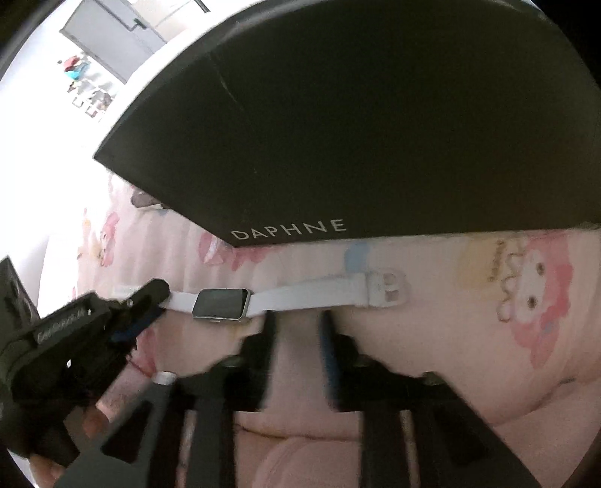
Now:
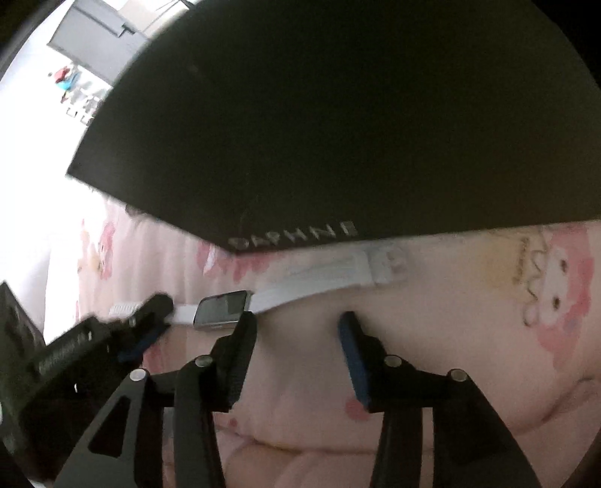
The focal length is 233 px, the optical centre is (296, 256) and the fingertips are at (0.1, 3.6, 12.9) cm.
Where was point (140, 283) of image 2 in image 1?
[140, 271]
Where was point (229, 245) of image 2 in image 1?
[230, 237]
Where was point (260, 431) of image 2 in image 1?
[247, 419]
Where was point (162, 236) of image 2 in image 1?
[165, 228]
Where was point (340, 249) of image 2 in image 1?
[332, 246]
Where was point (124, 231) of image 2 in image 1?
[128, 221]
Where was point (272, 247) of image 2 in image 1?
[269, 239]
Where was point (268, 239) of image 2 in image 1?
[267, 233]
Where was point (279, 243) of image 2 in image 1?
[276, 236]
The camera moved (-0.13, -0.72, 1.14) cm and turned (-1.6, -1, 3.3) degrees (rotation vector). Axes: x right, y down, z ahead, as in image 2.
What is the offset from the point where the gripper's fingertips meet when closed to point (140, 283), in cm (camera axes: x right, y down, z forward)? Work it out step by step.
Same point in image 1: (140, 271)
Lens distortion: too large to triangulate
Estimated depth ≈ 16.8 cm
Right of the camera ≈ -13.6 cm
Down from the camera ≈ 2.4 cm
From the fingertips = (right, down, depth) − fingertips = (-13.6, 2.4, 16.8) − (0.1, 3.6, 12.9) = (-13.7, -1.2, 3.9) cm
If I closed now, would that point be between the fingertips? no
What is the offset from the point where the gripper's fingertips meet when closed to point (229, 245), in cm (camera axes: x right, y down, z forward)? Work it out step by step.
Same point in image 1: (230, 237)
Lens distortion: small
Corrected for the turn = (230, 237) rotated by (1.6, 1, -3.3) degrees = (233, 234)
Shift in y = 234 − 245 = -11 px
Pixels from centre = 234 − 256 = -22 px
Depth = (focal length × move down − pixels from centre × move ahead) / shift = (233 × (-0.72) − (-22) × 1.14) / (-11) = (-167.76 − (-25.08)) / (-11) = -142.68 / (-11) = 13.0 cm
Right of the camera ≈ -3.9 cm
Down from the camera ≈ -0.6 cm
From the fingertips = (right, down, depth) − fingertips = (-3.9, -0.6, 13.0) − (0.1, 3.6, 12.9) = (-4.0, -4.2, 0.1) cm
If I closed now, would that point be between the fingertips? no
